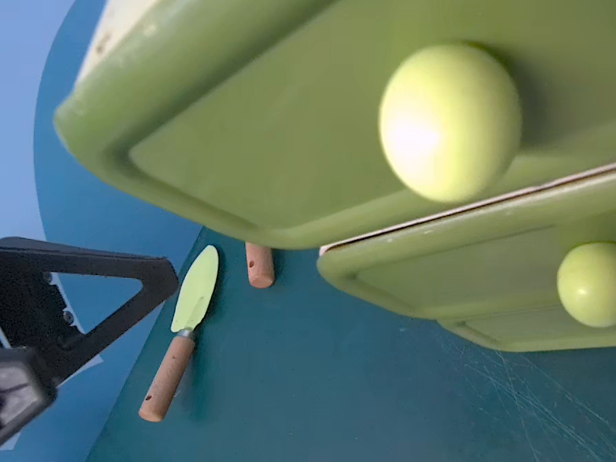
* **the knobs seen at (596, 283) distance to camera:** 105 millimetres
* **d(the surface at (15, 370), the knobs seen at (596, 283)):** 154 millimetres
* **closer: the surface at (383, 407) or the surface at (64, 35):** the surface at (383, 407)
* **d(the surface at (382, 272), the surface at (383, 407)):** 187 millimetres
